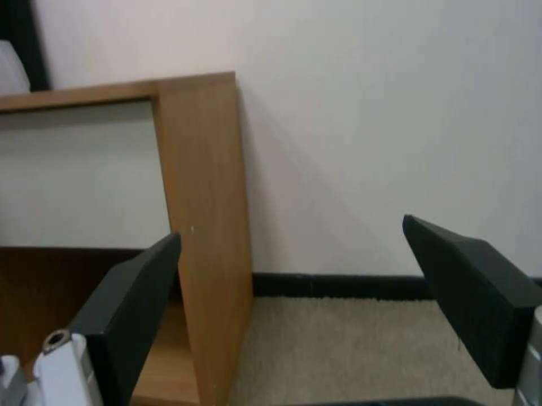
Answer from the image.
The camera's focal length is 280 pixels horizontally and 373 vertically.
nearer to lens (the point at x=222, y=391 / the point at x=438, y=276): The point at x=438, y=276.
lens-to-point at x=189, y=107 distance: 0.400 m.
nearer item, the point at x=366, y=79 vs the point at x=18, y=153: The point at x=18, y=153.
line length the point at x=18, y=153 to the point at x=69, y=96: 0.123 m.
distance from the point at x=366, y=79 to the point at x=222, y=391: 0.552 m.
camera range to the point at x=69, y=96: 0.310 m.
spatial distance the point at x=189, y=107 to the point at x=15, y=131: 0.219 m.
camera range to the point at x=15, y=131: 0.350 m.
